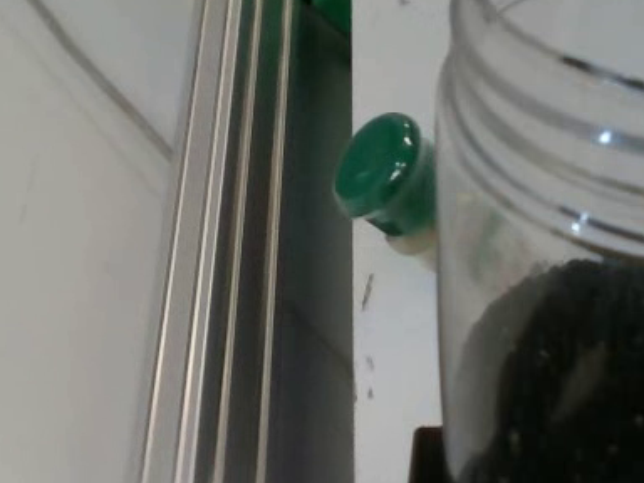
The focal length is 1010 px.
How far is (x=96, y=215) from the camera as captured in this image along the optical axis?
0.669 m

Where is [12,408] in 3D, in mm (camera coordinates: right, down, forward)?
(-166, 90, 560)

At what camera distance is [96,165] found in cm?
68.9

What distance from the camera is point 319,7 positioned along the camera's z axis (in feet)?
2.836

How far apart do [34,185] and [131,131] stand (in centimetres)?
9.9

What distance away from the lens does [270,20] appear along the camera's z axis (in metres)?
0.780

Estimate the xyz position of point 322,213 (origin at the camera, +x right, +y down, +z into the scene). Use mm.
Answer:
(1, -22, 813)

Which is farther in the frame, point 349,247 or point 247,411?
point 349,247

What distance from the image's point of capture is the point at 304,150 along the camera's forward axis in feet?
2.785

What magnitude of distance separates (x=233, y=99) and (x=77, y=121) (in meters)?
0.103

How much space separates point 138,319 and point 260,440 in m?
0.129

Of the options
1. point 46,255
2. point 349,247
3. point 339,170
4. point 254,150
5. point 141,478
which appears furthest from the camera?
point 349,247

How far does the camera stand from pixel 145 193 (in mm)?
707

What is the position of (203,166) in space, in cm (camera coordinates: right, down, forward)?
(-7.6, -4.8, 67.3)

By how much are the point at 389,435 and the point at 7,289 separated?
0.913 feet

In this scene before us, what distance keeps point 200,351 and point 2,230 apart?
5.63 inches

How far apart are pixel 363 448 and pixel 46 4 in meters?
0.438

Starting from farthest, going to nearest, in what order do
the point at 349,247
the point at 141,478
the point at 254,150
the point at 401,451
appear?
the point at 349,247 → the point at 254,150 → the point at 141,478 → the point at 401,451

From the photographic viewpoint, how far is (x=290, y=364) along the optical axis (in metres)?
0.691

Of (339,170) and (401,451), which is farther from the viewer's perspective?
(401,451)

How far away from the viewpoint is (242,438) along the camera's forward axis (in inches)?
21.78

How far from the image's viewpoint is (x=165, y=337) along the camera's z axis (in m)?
0.603

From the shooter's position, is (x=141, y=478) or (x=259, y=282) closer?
(x=141, y=478)
